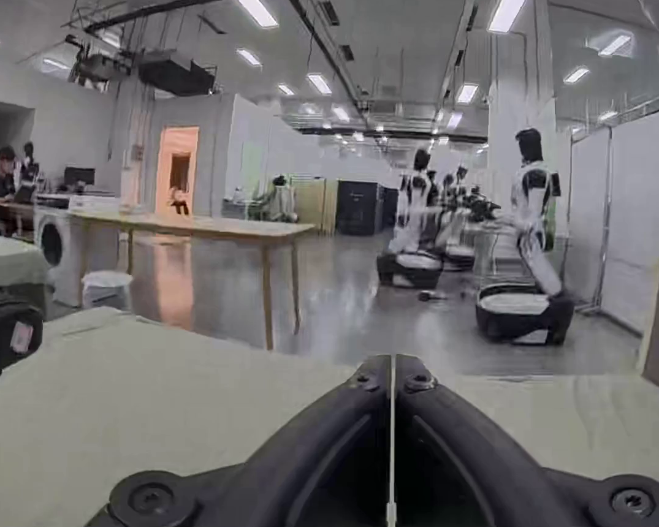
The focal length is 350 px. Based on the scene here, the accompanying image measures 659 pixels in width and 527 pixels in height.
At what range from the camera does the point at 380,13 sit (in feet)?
19.363

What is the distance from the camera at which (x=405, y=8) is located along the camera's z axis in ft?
18.190

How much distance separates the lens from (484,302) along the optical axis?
89.85 inches

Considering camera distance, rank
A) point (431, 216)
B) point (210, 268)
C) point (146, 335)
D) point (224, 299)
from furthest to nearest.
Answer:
1. point (210, 268)
2. point (431, 216)
3. point (224, 299)
4. point (146, 335)

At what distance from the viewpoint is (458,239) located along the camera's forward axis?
504.7 cm

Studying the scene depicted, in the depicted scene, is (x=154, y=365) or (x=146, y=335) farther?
(x=146, y=335)

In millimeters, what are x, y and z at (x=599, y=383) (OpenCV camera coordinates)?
(747, 383, 763)

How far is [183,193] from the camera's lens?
7104mm

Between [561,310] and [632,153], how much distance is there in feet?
4.920

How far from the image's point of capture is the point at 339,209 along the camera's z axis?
7690 mm

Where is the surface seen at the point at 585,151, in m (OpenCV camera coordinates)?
(2.661, -1.119, 2.808)

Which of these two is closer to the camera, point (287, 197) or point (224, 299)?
point (224, 299)

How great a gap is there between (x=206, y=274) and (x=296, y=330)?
86.29 inches

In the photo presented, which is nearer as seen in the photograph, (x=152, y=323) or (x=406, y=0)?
(x=152, y=323)

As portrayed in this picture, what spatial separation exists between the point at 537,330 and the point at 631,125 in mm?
1925

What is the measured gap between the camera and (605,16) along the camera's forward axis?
396.3cm

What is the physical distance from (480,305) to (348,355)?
1001mm

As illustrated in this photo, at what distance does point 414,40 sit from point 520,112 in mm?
3443

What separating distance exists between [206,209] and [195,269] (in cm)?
294.3

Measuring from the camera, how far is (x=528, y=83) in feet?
15.282

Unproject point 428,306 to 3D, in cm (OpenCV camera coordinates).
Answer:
(91.5, 42.2, 317.6)

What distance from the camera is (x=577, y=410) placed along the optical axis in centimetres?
66.9

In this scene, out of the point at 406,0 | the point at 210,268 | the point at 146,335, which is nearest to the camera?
the point at 146,335
